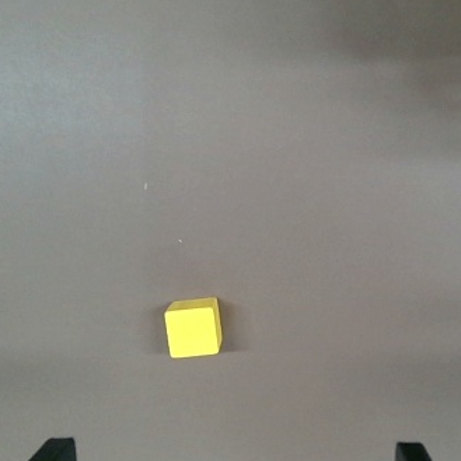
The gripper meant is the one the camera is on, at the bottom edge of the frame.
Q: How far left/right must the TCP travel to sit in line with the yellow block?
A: 7.0 cm to the left
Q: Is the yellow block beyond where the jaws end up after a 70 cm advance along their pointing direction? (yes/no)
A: no
